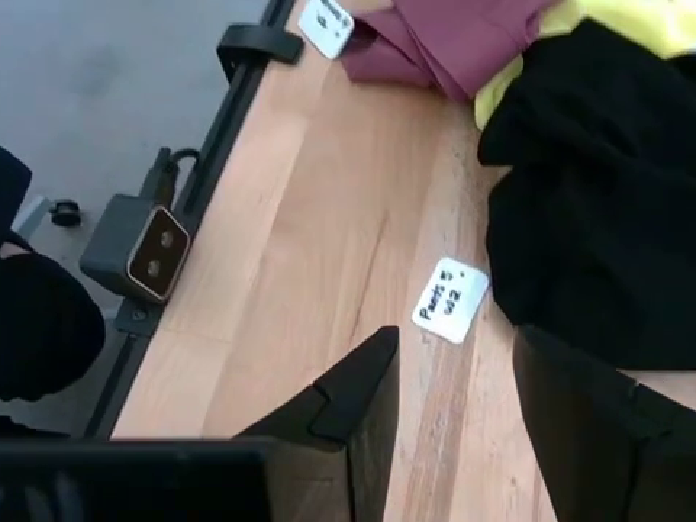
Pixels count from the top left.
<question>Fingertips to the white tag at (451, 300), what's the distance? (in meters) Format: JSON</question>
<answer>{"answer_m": 0.185}</answer>
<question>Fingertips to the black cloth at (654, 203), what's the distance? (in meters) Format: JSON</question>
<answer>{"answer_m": 0.168}</answer>
